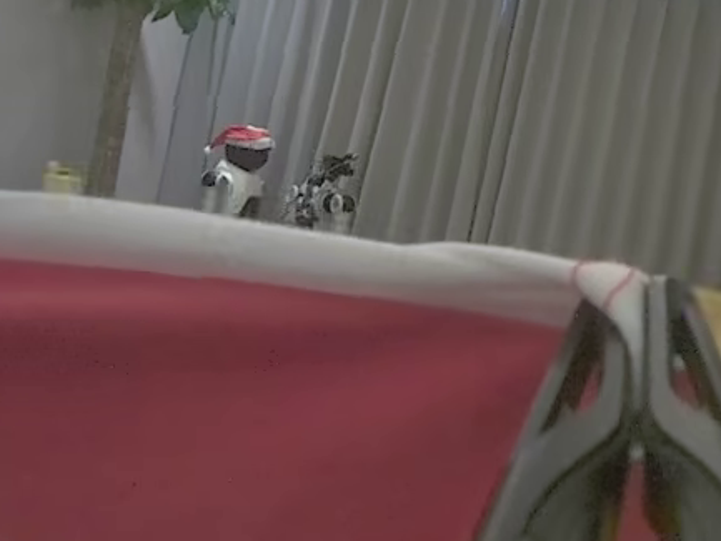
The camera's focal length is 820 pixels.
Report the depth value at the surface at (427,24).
4078 mm.
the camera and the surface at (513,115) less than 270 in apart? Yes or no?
Yes.
